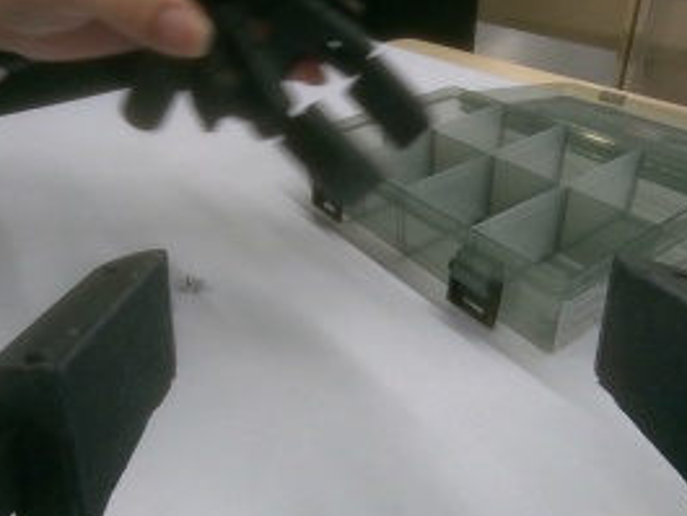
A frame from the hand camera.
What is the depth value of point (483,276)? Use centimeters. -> 24.1
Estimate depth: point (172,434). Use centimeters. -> 21.5
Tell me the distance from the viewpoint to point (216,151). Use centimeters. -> 42.4
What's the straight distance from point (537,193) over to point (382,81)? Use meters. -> 0.107
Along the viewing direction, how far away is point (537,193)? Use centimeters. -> 28.8
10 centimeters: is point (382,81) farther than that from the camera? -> yes
